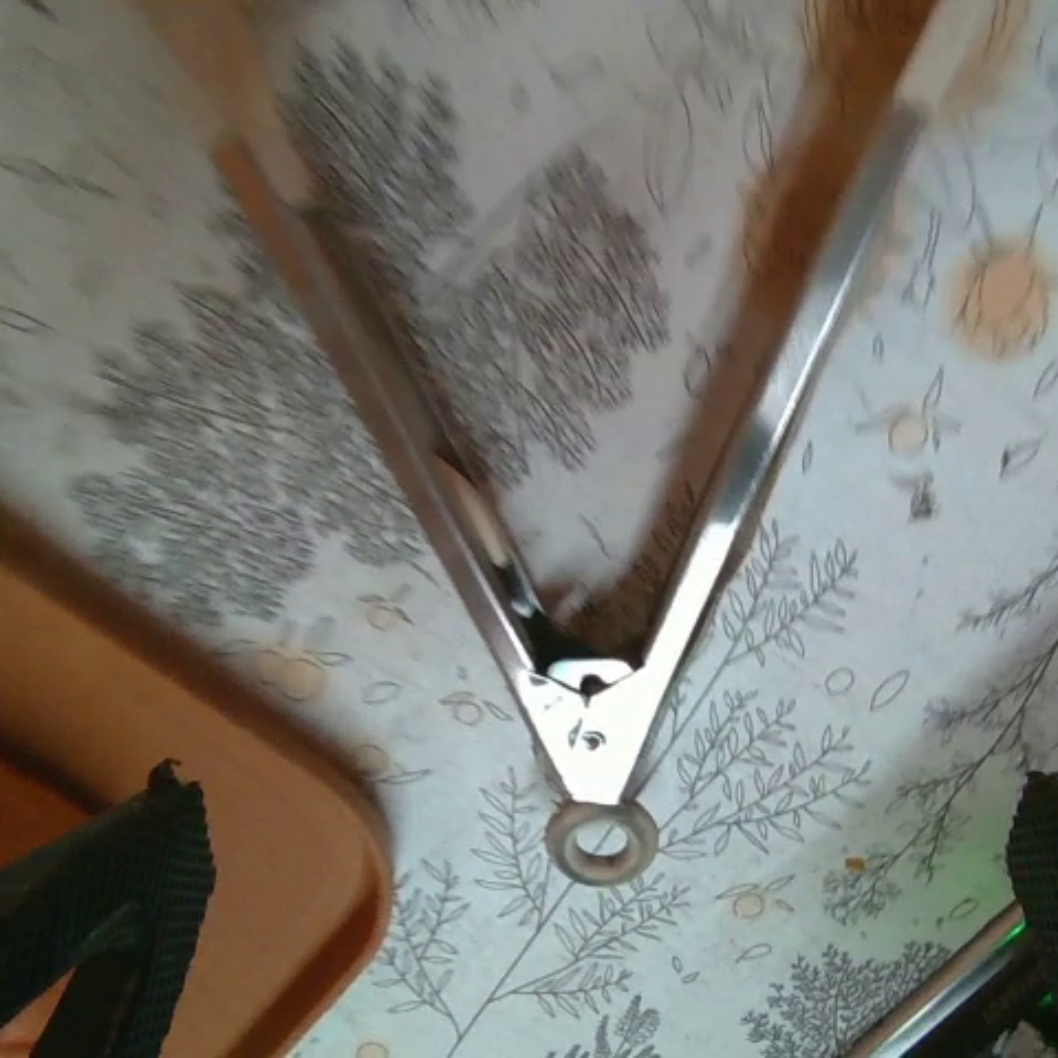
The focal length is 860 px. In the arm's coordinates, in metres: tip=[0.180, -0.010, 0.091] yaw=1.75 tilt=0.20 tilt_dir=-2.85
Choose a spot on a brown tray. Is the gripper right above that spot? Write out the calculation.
Brown tray: pixel (23, 660)
Going straight down, the gripper lands at: (618, 578)
Error right in the image: about -0.127 m
Error up in the image: about -0.015 m
Image right, in the arm's axes = (cos(yaw), sin(yaw)) = (cos(1.75), sin(1.75)) = (-0.178, 0.984)
Image up, in the arm's axes = (-sin(yaw), cos(yaw)) = (-0.984, -0.178)
Move = error right * image right + error up * image up = -0.127 * (-0.178, 0.984) + (-0.015) * (-0.984, -0.178) = (0.037, -0.122) m
Goal = tip + move = (0.180, -0.010) + (0.037, -0.122) = (0.217, -0.132) m
Distance to move = sqrt(0.037^2 + (-0.122)^2) = 0.127 m
Lined up (within 0.02 m)? 0.127 >= 0.02, so no
